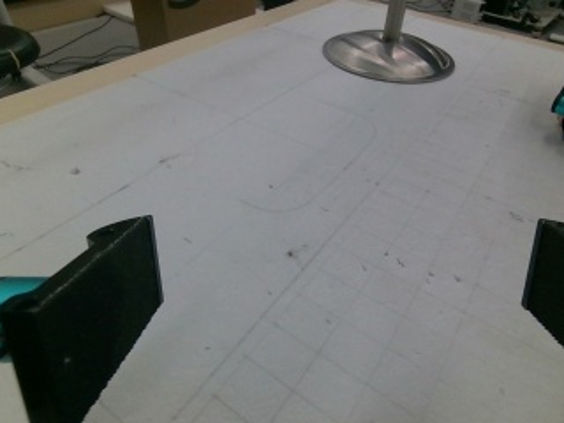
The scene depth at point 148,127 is 11.6 inches.
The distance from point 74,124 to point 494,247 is 11.9 inches.
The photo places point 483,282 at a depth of 7.6 inches.
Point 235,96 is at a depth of 13.3 inches.
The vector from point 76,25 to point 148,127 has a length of 95.8 inches.
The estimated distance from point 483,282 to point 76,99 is 13.0 inches.
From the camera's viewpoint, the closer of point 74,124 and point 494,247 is point 494,247.
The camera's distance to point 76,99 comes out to 12.8 inches.
